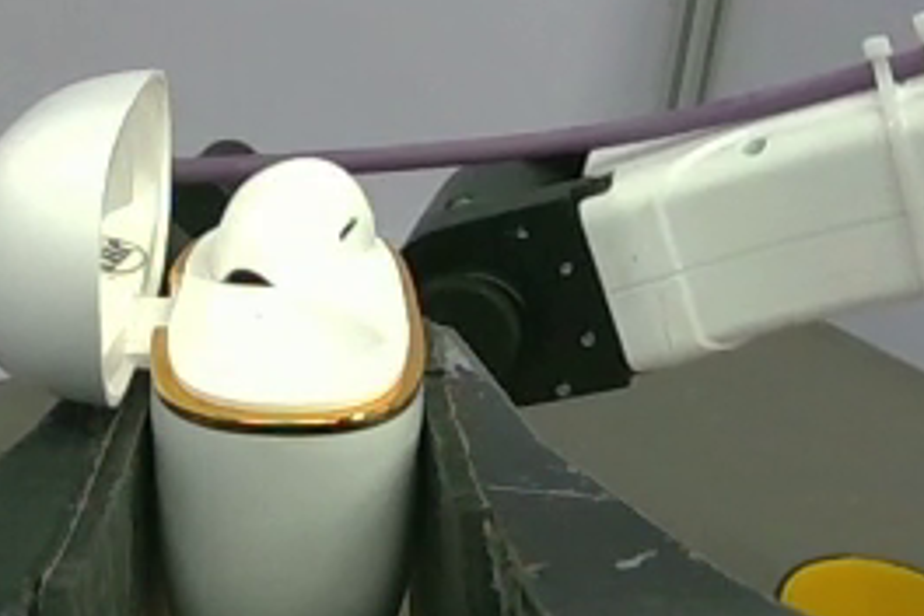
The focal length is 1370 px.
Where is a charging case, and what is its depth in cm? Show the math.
Position in the image: (274, 348)
Endpoints: (53, 97), (401, 601)
Size in the image = sqrt((401 - 53)^2 + (601 - 97)^2) = 612 px
Actual size: about 5.2 cm
Distance from the camera = focal length * actual size / size in the image = 1370 * 5.2 / 612 = 11.6 cm
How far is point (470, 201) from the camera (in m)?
0.39
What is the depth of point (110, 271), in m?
0.12
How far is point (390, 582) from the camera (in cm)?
11.3
